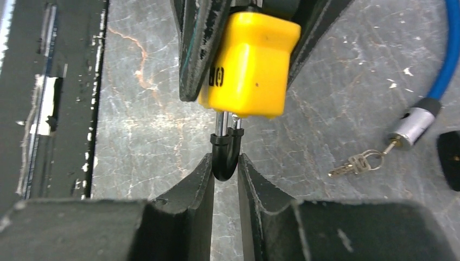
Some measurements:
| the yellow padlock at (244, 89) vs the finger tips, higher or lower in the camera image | higher |
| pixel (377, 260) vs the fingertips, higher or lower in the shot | lower |
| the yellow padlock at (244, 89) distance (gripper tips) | 7.6 centimetres |
